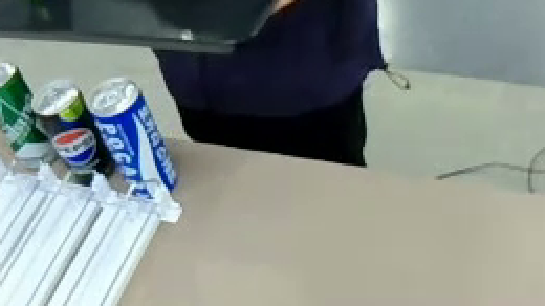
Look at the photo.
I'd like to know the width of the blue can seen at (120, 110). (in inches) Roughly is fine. 2
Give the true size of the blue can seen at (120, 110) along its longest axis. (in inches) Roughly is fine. 4
